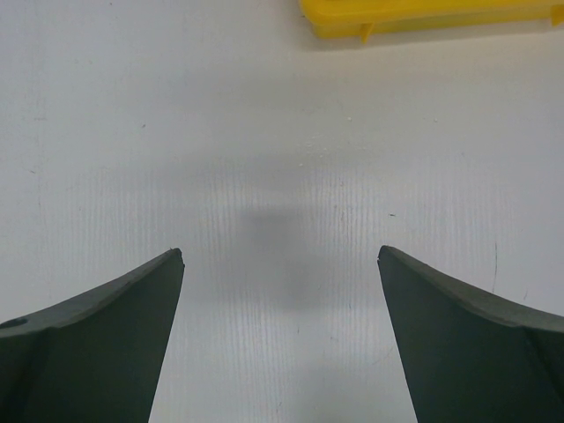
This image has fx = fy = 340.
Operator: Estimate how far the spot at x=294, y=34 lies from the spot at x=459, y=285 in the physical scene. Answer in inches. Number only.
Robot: 9.6
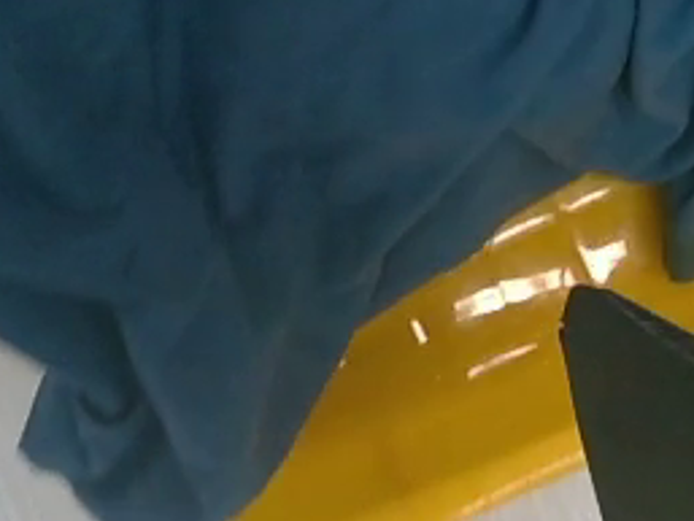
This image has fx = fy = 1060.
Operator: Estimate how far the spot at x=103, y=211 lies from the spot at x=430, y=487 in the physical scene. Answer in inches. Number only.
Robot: 4.2
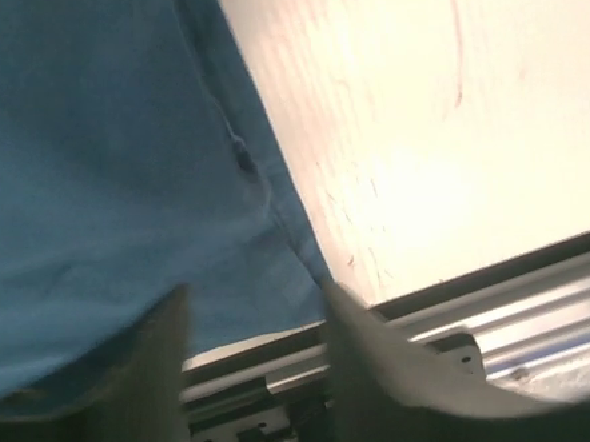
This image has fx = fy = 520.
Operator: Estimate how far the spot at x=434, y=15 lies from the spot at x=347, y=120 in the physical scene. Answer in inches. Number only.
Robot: 2.1
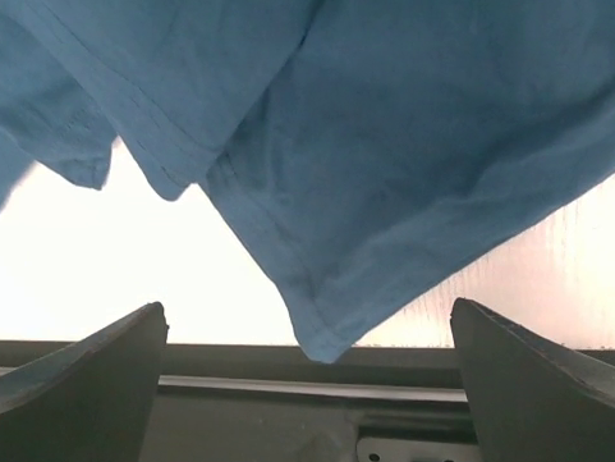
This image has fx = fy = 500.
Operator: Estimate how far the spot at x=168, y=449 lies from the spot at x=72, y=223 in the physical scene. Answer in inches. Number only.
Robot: 6.4
